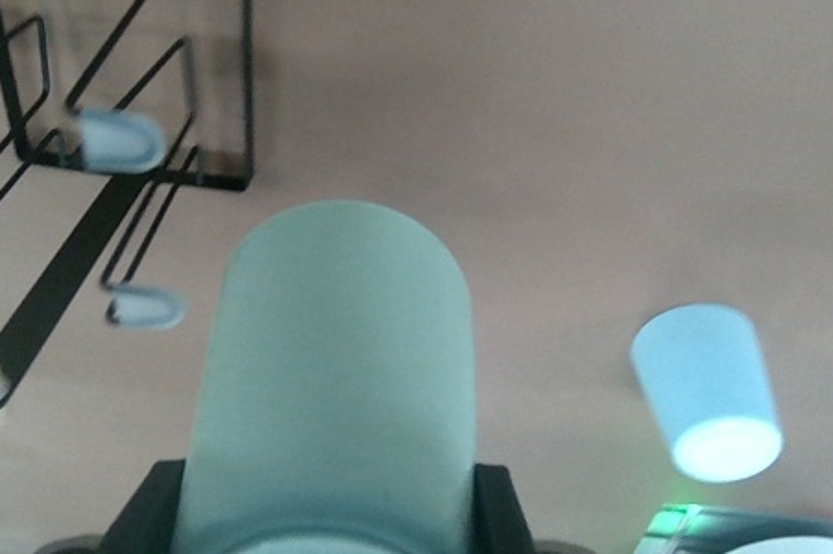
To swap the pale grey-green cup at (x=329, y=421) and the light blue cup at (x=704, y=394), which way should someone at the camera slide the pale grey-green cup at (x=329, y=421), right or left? right
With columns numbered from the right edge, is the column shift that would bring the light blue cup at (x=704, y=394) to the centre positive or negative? positive
